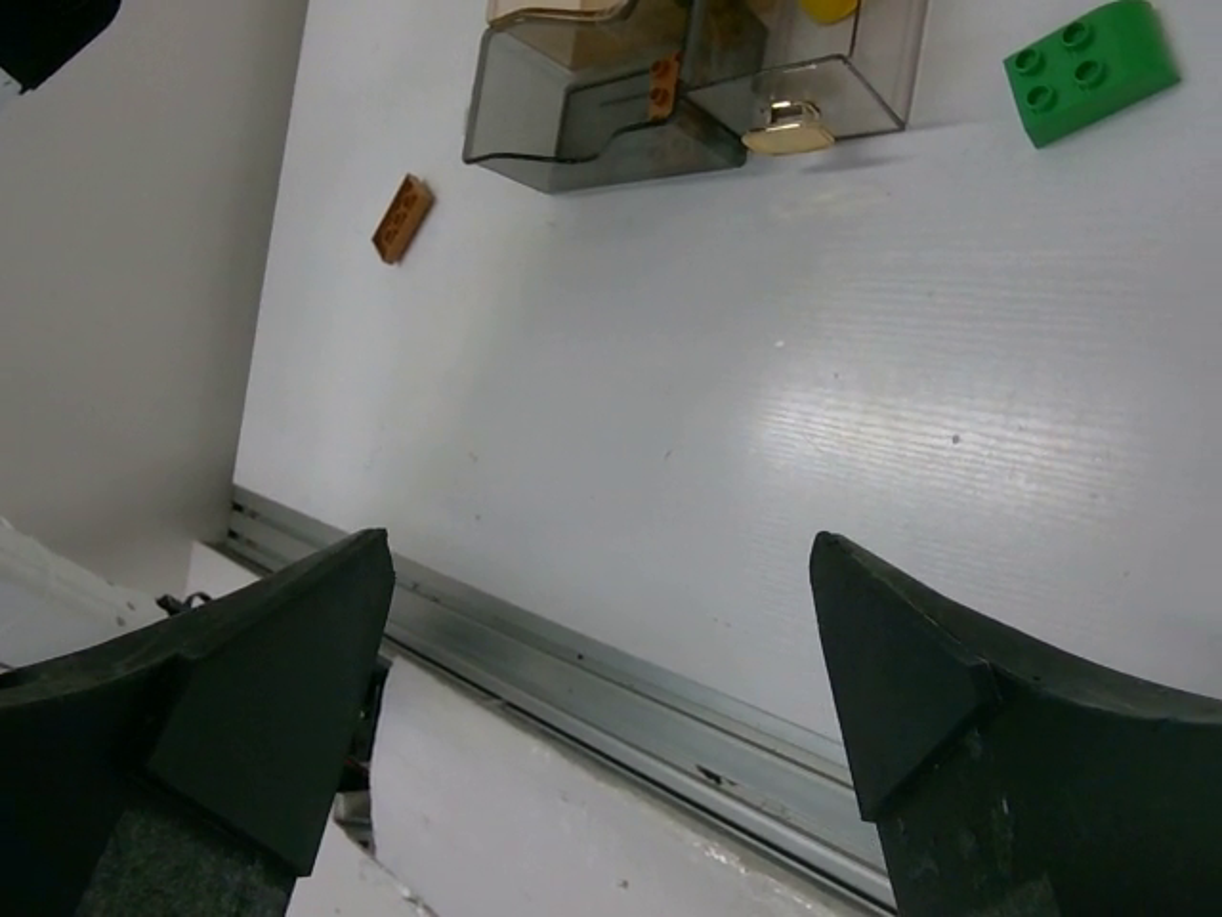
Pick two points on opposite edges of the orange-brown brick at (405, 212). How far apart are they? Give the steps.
Physical size: about 6.9 cm
Edge pixels: (381, 258), (423, 181)
Apparent size = sqrt((423 - 381)^2 + (258 - 181)^2) = 88 px
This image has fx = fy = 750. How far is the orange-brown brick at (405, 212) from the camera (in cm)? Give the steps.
Distance from the camera = focal length * physical size / apparent size = 750 * 6.9 / 88 = 58.8 cm
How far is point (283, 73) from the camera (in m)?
0.798
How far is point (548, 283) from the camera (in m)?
0.469
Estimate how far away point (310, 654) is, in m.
0.113
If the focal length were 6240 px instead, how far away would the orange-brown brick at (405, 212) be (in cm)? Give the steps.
Distance from the camera = focal length * physical size / apparent size = 6240 * 6.9 / 88 = 489.3 cm
